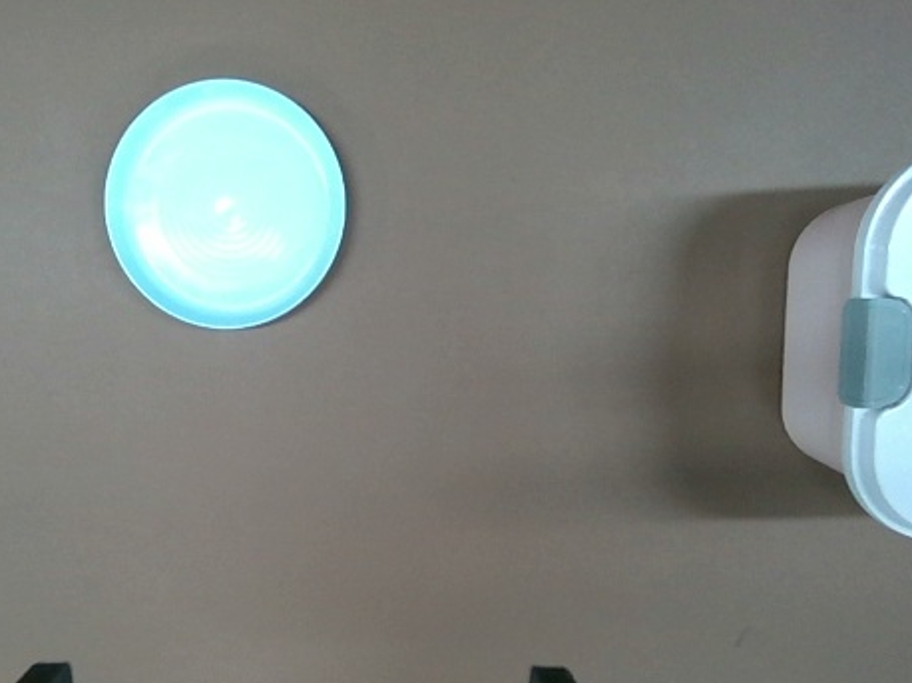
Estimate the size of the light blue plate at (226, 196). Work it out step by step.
Physical size ≈ 18.4 cm
Edges: (226, 80), (226, 327)
Size in pixels = 327 - 80 = 247 px
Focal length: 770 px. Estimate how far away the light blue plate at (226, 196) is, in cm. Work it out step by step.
Distance from the camera = focal length * physical size / size in pixels = 770 * 18.4 / 247 = 57.4 cm
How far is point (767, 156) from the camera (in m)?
0.578
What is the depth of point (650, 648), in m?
0.647
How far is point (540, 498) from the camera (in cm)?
63.0
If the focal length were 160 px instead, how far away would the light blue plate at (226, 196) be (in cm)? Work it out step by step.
Distance from the camera = focal length * physical size / size in pixels = 160 * 18.4 / 247 = 11.9 cm
